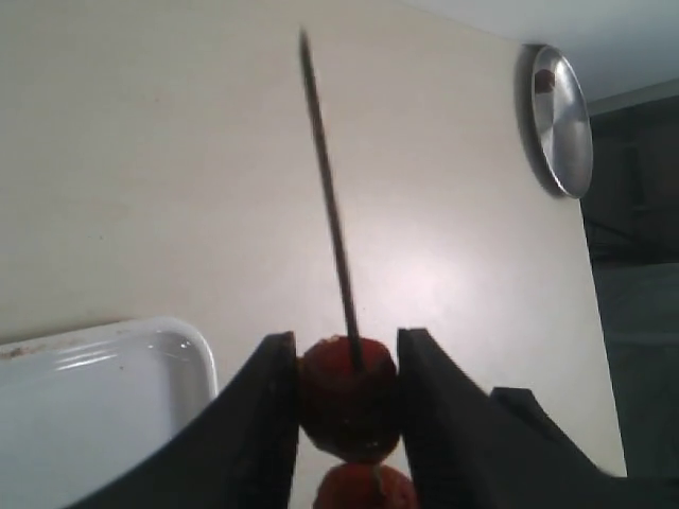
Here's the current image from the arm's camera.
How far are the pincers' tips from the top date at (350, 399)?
0.5 in.
